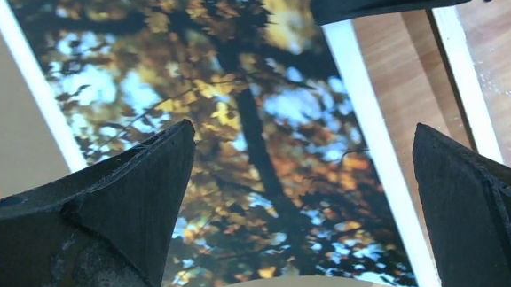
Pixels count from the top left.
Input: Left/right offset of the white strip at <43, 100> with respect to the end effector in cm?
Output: left 22.8 centimetres
